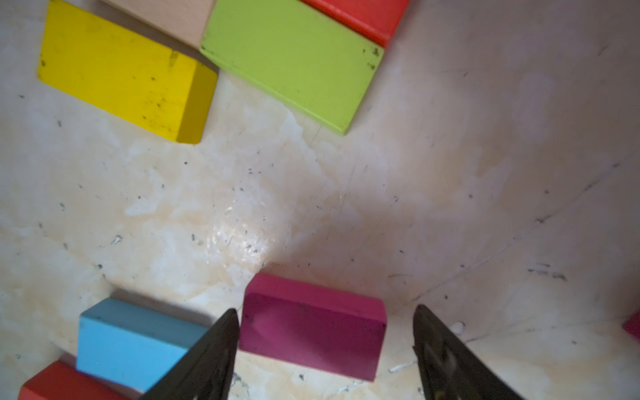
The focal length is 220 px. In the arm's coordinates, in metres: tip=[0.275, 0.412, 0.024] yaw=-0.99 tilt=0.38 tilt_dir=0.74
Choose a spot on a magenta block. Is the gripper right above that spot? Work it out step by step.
Magenta block: pixel (313, 333)
Where the gripper would land: (322, 324)
Error right in the image ≈ -0.004 m
Error up in the image ≈ -0.004 m
Image right, in the arm's axes = (cos(yaw), sin(yaw)) = (cos(-0.99), sin(-0.99)) = (0.549, -0.836)
Image up, in the arm's axes = (-sin(yaw), cos(yaw)) = (0.836, 0.549)
Move = error right × image right + error up × image up = -0.004 × (0.549, -0.836) + (-0.004) × (0.836, 0.549) = (-0.006, 0.001) m
Goal = tip + move = (0.275, 0.412) + (-0.006, 0.001) = (0.269, 0.413) m
Length of the move = √((-0.006)² + 0.001²) = 0.006 m
Lined up (within 0.02 m)? 0.006 < 0.02, so yes
